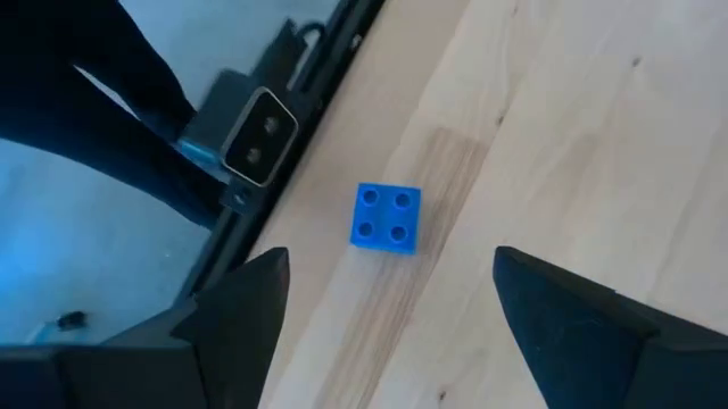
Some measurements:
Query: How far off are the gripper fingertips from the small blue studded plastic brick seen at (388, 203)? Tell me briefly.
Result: The small blue studded plastic brick seen at (388, 203) sits 7.6 cm from the gripper's fingertips.
